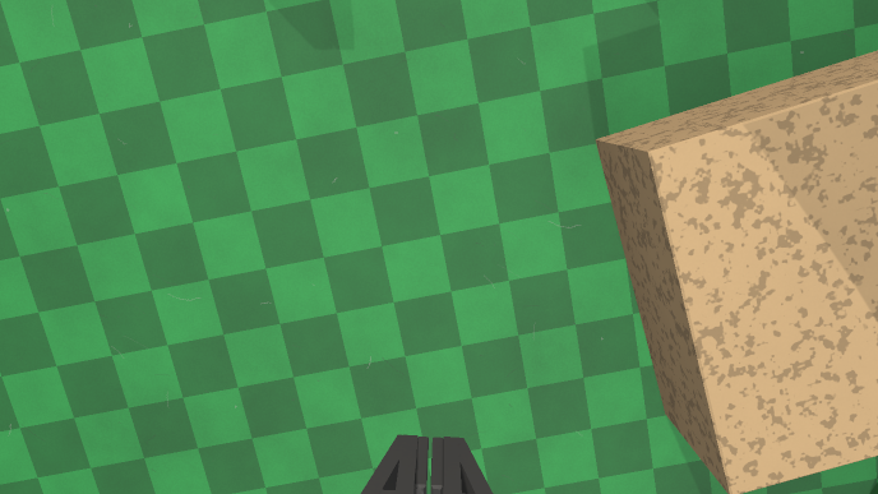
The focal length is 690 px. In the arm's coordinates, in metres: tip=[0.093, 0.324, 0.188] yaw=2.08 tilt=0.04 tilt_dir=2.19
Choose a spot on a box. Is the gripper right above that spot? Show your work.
Box: pixel (803, 262)
Where the gripper would land: (422, 258)
Offset right in the picture ≈ 0.133 m
Offset up in the picture ≈ 0.020 m
Picture right, in the arm's axes = (cos(yaw), sin(yaw)) = (cos(2.08), sin(2.08)) = (-0.487, 0.873)
Picture up, in the arm's axes = (-sin(yaw), cos(yaw)) = (-0.873, -0.487)
Move = offset right × picture right + offset up × picture up = 0.133 × (-0.487, 0.873) + 0.020 × (-0.873, -0.487) = (-0.082, 0.106) m
Target = tip + move = (0.093, 0.324) + (-0.082, 0.106) = (0.011, 0.430) m
Distance to move = √((-0.082)² + 0.106²) = 0.134 m
Lined up (within 0.02 m)? 0.134 ≥ 0.02, so no
